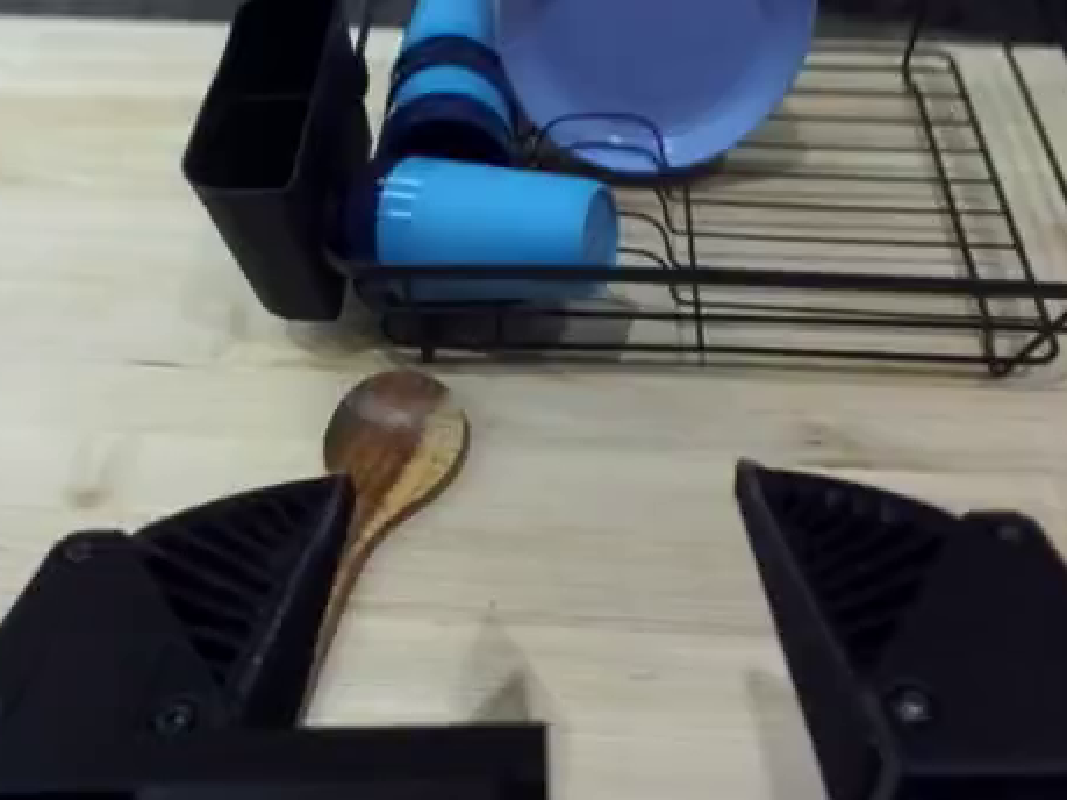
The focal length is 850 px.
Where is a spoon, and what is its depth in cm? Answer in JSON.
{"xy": [396, 429], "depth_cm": 43.2}
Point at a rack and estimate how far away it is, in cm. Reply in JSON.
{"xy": [877, 243], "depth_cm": 51.4}
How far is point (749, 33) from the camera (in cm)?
48.6
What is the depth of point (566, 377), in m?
0.466
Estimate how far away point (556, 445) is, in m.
0.444
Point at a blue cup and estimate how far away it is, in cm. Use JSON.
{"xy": [447, 119], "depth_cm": 44.0}
